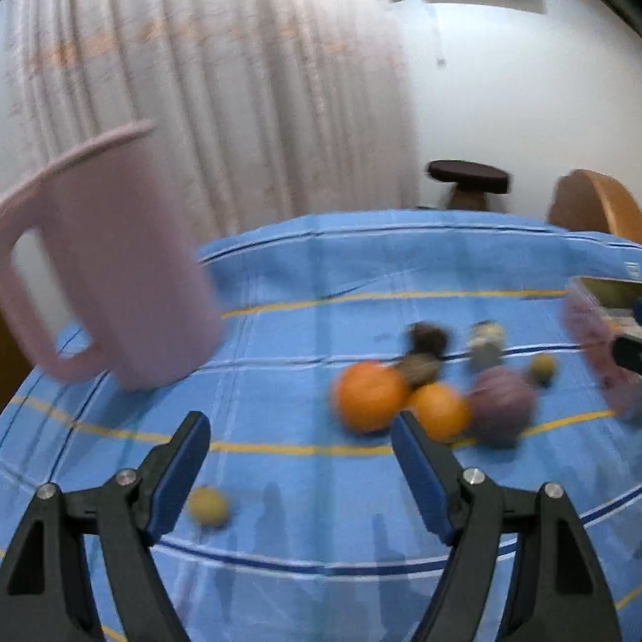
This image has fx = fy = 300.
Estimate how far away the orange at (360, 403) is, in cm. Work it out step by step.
Real span ≈ 4.6 cm
Endpoints: (343, 424), (391, 367)
Span in the image = √((391 - 343)² + (424 - 367)²) = 75 px
Distance = focal length × real span / span in the image = 300 × 4.6 / 75 = 18.4 cm
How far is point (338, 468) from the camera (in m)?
0.170
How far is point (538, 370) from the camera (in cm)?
18.0
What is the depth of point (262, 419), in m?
0.208
